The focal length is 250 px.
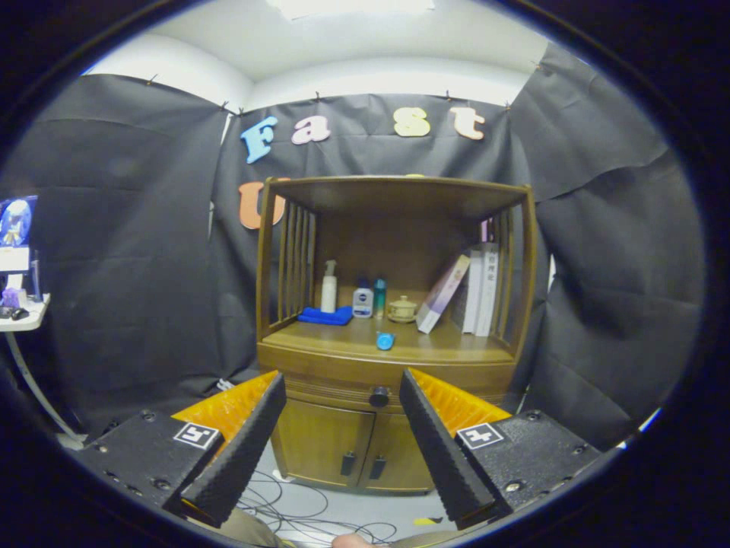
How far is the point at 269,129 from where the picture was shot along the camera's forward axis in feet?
3.29

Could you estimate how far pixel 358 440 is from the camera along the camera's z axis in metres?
0.45

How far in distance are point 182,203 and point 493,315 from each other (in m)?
1.36

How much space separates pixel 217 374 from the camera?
3.745 feet

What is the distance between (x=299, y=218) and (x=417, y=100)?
908 millimetres

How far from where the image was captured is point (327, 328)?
2.044ft

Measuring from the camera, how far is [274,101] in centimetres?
94.5

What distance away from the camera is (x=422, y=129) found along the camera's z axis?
2.840ft

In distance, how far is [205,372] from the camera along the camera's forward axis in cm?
106.2

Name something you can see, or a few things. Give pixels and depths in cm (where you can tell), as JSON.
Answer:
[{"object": "small teapot", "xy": [401, 308], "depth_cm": 70.9}, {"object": "white pump bottle", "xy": [329, 288], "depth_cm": 76.6}, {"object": "wooden cabinet", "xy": [385, 358], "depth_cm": 44.6}, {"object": "dark round knob", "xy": [379, 396], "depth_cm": 40.1}, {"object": "countertop", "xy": [339, 339], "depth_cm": 54.8}, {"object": "desk", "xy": [21, 325]}]

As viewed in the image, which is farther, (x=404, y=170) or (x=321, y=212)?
(x=404, y=170)

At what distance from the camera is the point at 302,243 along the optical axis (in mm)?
699

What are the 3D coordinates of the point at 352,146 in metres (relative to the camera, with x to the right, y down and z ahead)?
(-0.043, -0.638, 0.931)

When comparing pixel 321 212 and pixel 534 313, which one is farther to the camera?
pixel 534 313

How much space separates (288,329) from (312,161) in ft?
2.72

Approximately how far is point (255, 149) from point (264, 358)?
46.11 inches

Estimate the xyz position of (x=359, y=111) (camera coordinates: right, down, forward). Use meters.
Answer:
(-0.007, -0.886, 0.912)

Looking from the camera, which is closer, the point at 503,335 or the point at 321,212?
the point at 503,335
